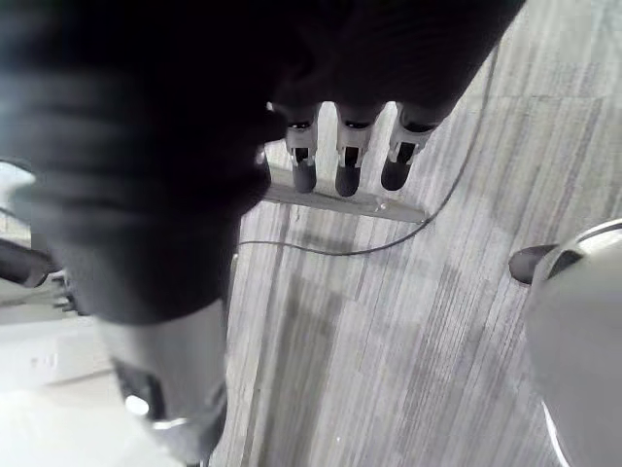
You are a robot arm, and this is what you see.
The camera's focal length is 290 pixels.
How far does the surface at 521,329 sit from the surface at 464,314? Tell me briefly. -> 91 millimeters
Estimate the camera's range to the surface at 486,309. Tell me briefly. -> Close to 547 millimeters.
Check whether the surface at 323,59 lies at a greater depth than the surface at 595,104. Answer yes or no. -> No.
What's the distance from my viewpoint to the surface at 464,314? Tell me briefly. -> Estimated at 571 millimeters.
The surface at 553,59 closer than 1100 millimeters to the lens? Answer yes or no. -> Yes.
